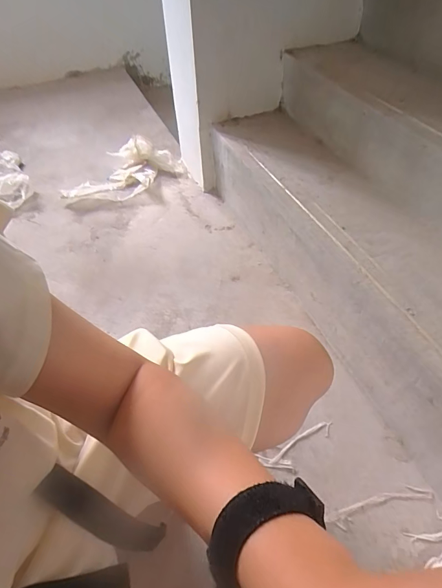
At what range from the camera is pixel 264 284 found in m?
1.009

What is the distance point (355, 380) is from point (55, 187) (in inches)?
52.29

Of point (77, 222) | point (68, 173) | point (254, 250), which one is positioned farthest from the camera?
point (68, 173)

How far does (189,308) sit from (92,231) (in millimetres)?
479

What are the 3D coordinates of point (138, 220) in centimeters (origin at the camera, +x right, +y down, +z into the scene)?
(-28.1, -25.0, 124.2)

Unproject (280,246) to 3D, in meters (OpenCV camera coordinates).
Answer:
(0.159, -0.128, 0.972)

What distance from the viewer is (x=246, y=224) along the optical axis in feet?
3.775

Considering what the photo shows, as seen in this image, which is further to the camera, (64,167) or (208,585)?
(64,167)

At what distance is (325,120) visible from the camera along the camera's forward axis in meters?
1.008

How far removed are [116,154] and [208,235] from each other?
55.7 cm

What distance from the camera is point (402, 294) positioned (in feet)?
2.230

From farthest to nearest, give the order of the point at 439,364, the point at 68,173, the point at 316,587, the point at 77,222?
the point at 68,173 > the point at 77,222 > the point at 439,364 > the point at 316,587

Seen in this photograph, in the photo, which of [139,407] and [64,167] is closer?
[139,407]

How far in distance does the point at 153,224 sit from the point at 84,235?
8.90 inches

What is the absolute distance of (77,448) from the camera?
39.3 centimetres

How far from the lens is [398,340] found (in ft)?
2.023

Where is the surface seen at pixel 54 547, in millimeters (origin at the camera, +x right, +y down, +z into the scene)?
(-156, 237, 339)

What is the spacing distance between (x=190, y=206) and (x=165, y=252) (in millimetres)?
249

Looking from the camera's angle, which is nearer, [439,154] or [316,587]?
[316,587]

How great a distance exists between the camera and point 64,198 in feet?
4.390

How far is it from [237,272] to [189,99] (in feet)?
1.911

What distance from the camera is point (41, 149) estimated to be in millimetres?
1504

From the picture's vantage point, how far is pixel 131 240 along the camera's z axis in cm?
117.5
